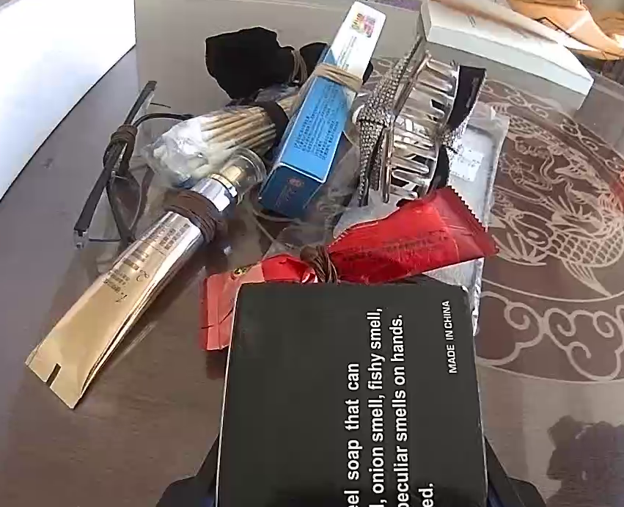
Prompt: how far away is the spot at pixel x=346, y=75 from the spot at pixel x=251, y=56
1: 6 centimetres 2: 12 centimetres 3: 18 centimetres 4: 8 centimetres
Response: 4: 8 centimetres

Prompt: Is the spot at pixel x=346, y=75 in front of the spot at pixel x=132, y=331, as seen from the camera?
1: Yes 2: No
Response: 2: No

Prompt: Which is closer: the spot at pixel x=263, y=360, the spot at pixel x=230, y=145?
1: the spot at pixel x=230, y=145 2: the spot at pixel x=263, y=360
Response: 2: the spot at pixel x=263, y=360

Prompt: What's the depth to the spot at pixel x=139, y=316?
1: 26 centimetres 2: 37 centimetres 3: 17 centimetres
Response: 3: 17 centimetres

